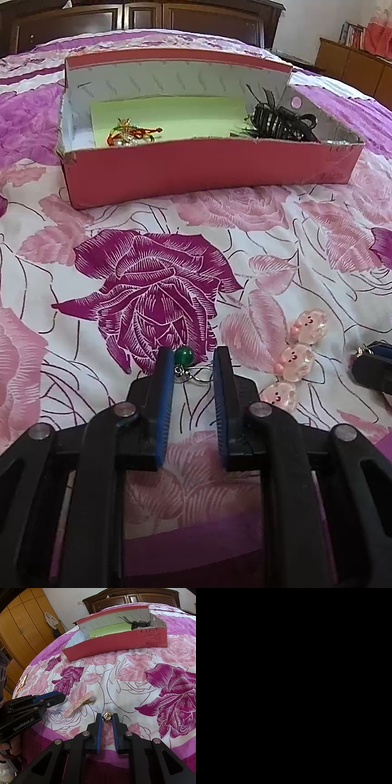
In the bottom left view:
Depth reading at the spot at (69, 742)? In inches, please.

2.6 inches

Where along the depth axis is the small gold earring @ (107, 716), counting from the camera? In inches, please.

4.5 inches

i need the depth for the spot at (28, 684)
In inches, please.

11.6 inches

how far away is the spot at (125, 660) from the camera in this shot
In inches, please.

6.6 inches

